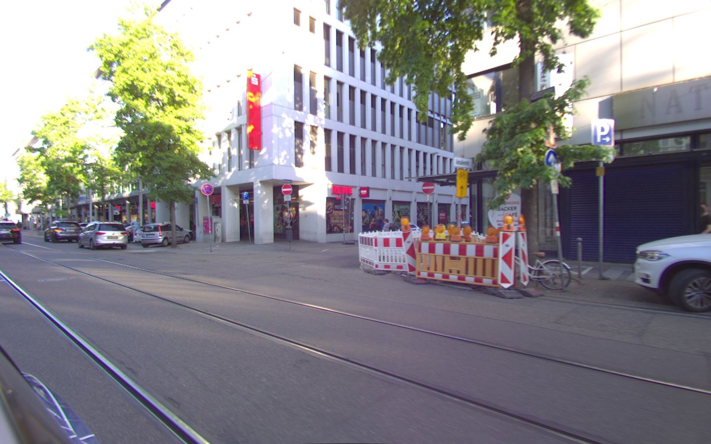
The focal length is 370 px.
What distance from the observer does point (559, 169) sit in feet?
23.3

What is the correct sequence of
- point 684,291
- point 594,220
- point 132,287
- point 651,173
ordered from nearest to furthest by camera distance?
point 684,291, point 132,287, point 651,173, point 594,220

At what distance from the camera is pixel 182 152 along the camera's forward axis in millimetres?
23972

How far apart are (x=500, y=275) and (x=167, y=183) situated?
20.4 metres

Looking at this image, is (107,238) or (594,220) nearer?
(594,220)

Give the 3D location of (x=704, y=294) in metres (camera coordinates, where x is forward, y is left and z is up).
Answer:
(5.98, -5.74, -1.16)

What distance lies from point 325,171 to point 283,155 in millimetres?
3761

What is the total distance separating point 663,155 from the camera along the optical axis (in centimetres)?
924

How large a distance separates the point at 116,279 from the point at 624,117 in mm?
14592

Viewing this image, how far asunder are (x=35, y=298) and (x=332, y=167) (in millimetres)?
19370

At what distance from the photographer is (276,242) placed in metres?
24.6

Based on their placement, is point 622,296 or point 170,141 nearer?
point 622,296

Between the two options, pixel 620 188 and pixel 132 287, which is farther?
pixel 620 188

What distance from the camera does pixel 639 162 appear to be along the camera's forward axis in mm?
10716

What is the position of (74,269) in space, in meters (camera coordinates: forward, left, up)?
(12.09, 9.03, -1.56)

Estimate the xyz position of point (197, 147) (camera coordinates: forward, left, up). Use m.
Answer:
(23.84, 9.86, 4.59)

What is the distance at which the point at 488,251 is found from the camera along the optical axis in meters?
7.86

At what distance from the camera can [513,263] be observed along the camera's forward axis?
7.42 meters

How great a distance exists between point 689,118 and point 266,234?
64.4 ft

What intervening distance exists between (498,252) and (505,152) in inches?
83.3

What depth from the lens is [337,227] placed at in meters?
25.9

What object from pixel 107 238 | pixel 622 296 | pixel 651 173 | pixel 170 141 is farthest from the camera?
pixel 170 141

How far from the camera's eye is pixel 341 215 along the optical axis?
2635 cm
